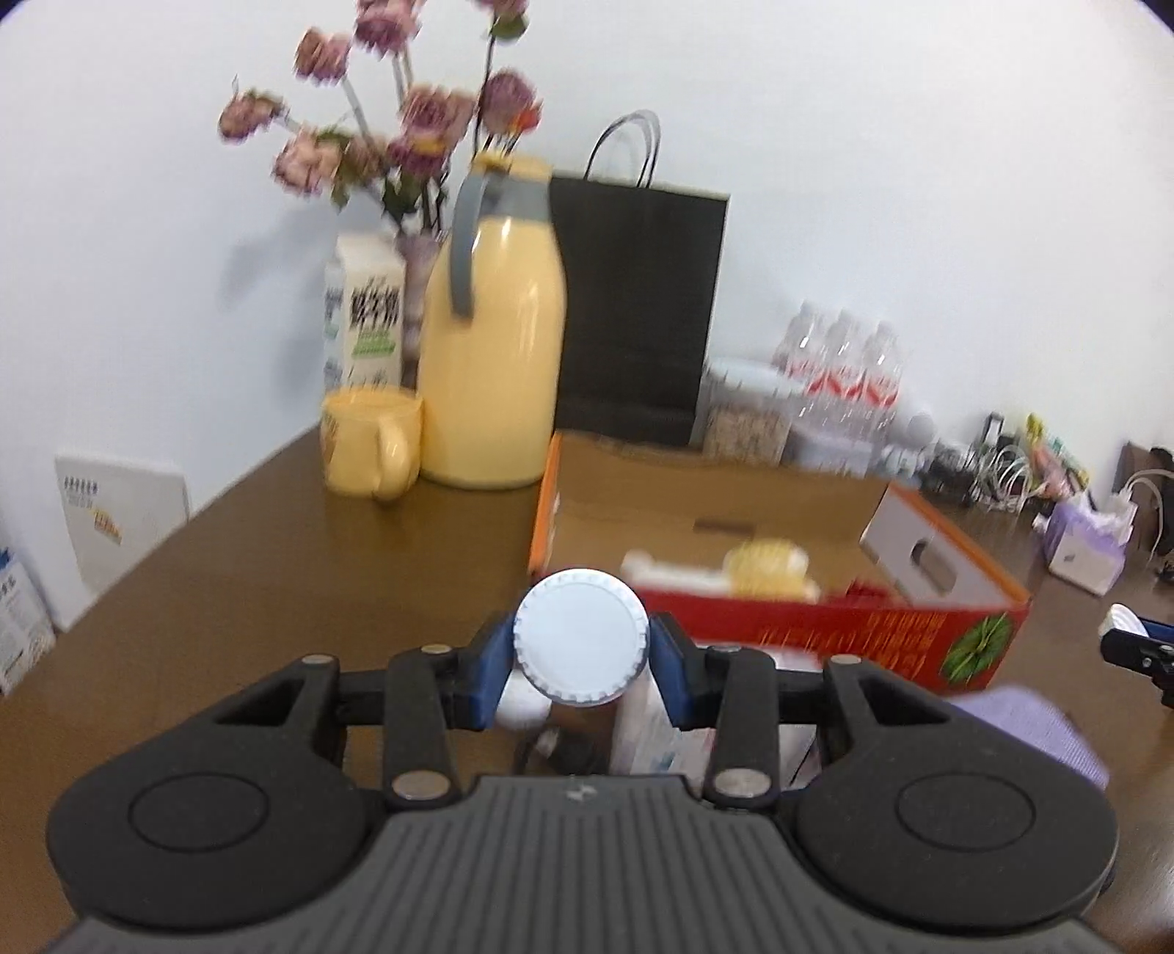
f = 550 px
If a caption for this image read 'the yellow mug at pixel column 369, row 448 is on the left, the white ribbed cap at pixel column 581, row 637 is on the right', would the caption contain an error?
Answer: no
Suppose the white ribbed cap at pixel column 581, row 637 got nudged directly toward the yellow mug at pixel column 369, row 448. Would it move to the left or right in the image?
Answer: left
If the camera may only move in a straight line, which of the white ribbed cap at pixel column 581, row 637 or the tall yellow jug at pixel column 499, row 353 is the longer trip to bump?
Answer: the tall yellow jug
